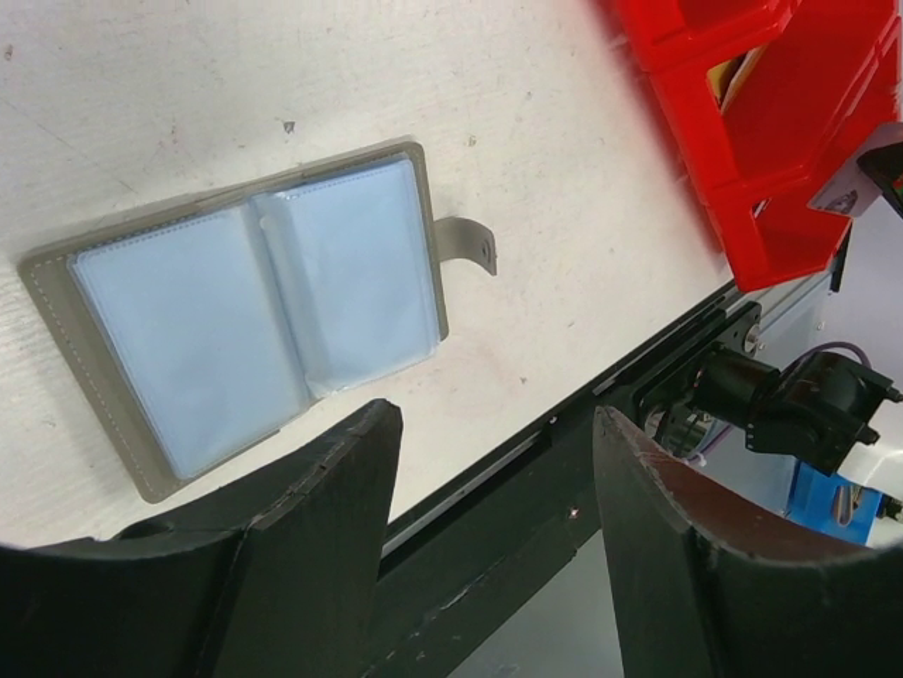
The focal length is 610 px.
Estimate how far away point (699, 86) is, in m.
0.340
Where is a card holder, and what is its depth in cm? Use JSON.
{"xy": [229, 307], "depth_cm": 23.6}
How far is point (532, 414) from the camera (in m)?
0.417
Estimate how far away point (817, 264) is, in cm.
48.5
